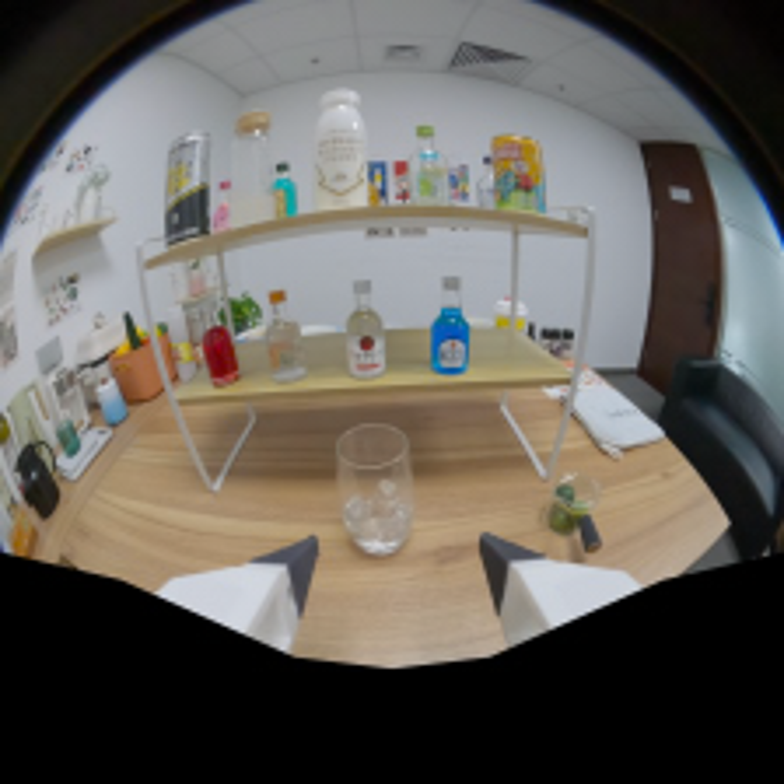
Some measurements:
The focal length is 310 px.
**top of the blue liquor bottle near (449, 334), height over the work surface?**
It reaches 251 millimeters.

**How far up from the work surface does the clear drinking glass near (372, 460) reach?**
Its top is 135 millimeters up.

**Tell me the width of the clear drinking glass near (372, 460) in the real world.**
It's about 60 millimeters across.

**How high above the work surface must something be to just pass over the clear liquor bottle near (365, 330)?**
Its top is 228 millimeters up.

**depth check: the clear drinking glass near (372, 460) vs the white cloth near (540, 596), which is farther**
Probably the clear drinking glass.

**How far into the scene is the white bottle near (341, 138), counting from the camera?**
It's roughly 199 millimeters from the lens.

